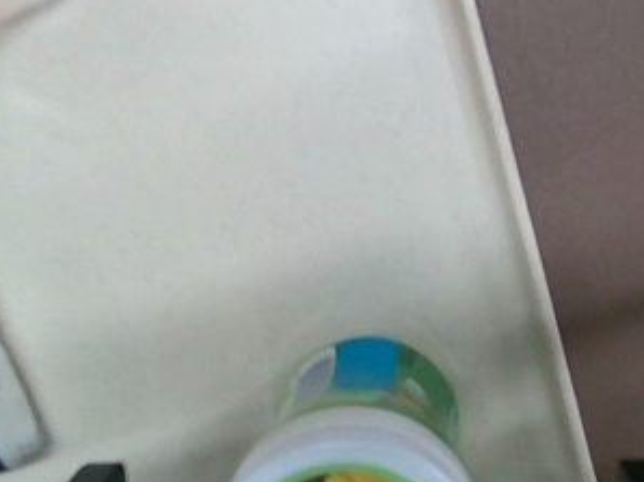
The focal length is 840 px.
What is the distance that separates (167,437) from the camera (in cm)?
25.2

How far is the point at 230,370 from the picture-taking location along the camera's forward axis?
247 mm

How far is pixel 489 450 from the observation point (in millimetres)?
242

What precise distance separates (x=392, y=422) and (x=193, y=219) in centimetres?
9.7

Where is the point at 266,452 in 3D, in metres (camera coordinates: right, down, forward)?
(-0.010, 0.041, 0.169)

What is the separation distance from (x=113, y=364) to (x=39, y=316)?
0.03 meters

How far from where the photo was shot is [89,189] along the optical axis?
0.24 m

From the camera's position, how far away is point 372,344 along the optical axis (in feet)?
0.77

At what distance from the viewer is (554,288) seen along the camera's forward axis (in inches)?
9.28

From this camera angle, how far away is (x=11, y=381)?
0.25m

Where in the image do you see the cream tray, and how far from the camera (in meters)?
[230,96], 0.235 meters

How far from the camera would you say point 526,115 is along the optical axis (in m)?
0.23

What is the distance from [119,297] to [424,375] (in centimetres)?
8.9

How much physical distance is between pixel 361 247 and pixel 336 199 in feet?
0.05

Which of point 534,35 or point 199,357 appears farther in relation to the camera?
point 199,357

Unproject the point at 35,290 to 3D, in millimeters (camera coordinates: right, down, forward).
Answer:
(-80, 14, 250)
